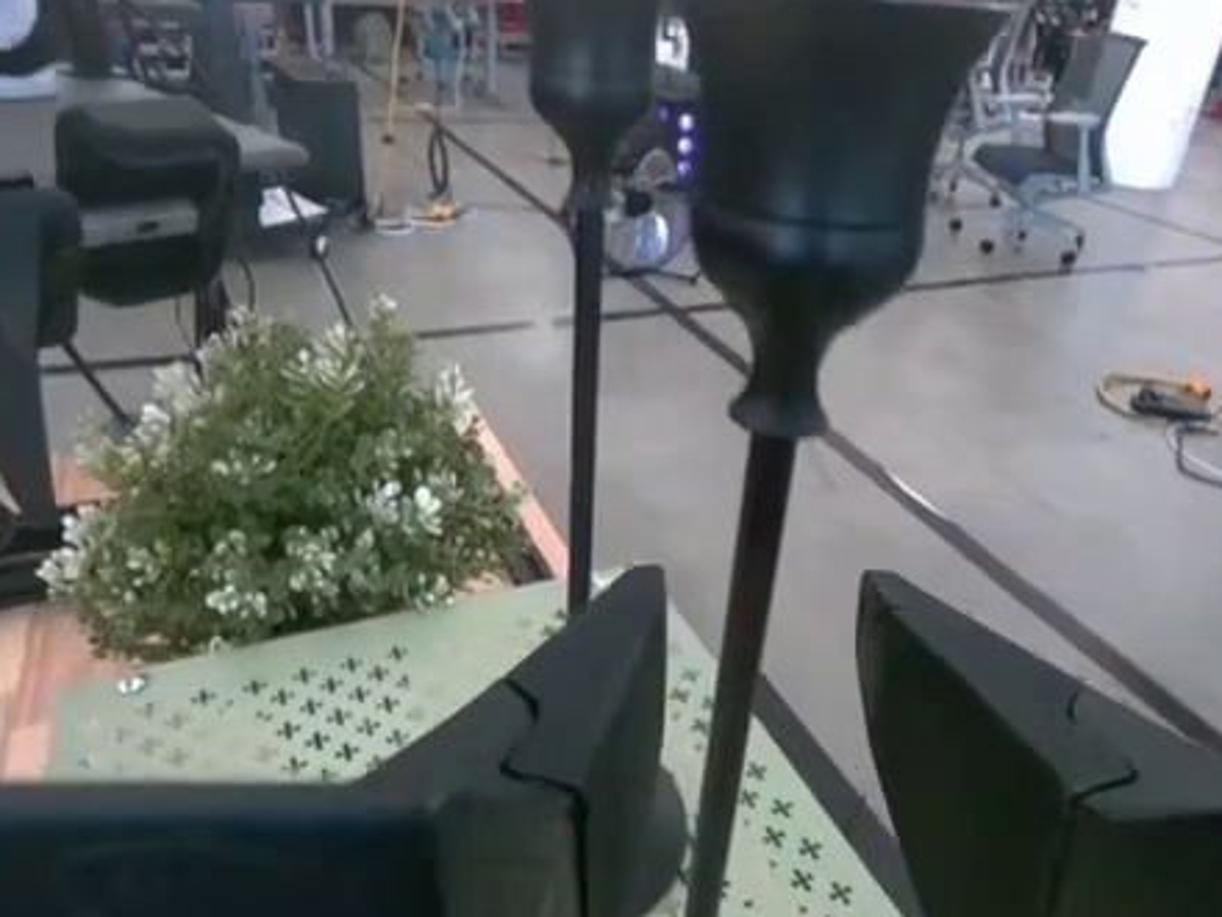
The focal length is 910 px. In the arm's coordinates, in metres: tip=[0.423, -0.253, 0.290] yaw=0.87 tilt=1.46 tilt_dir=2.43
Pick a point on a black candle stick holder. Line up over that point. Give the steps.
Black candle stick holder: pixel (829, 68)
Going straight down, the gripper lands at: (764, 604)
Offset right in the picture ≈ -0.002 m
Offset up in the picture ≈ -0.002 m
Picture right, in the arm's axes = (cos(yaw), sin(yaw)) = (cos(0.87), sin(0.87)) = (0.645, 0.764)
Picture up, in the arm's axes = (-sin(yaw), cos(yaw)) = (-0.764, 0.645)
Move = offset right · picture right + offset up · picture up = -0.002 · (0.645, 0.764) + (-0.002) · (-0.764, 0.645) = (0.000, -0.003) m
New position = tip + move = (0.423, -0.253) + (0.000, -0.003) = (0.423, -0.256) m
Length of the move = √(0.000² + (-0.003)²) = 0.003 m
Lined up already (within 0.02 m)? 0.003 < 0.02, so yes
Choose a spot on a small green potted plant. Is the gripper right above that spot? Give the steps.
Small green potted plant: pixel (304, 512)
Going straight down, the gripper lands at: (764, 604)
Offset right in the picture ≈ -0.146 m
Offset up in the picture ≈ 0.214 m
Picture right, in the arm's axes = (cos(yaw), sin(yaw)) = (cos(0.87), sin(0.87)) = (0.645, 0.764)
Picture up, in the arm's axes = (-sin(yaw), cos(yaw)) = (-0.764, 0.645)
Move = offset right · picture right + offset up · picture up = -0.146 · (0.645, 0.764) + 0.214 · (-0.764, 0.645) = (-0.258, 0.026) m
New position = tip + move = (0.423, -0.253) + (-0.258, 0.026) = (0.165, -0.227) m
Length of the move = √((-0.258)² + 0.026²) = 0.259 m
Lined up (within 0.02 m)? 0.259 ≥ 0.02, so no
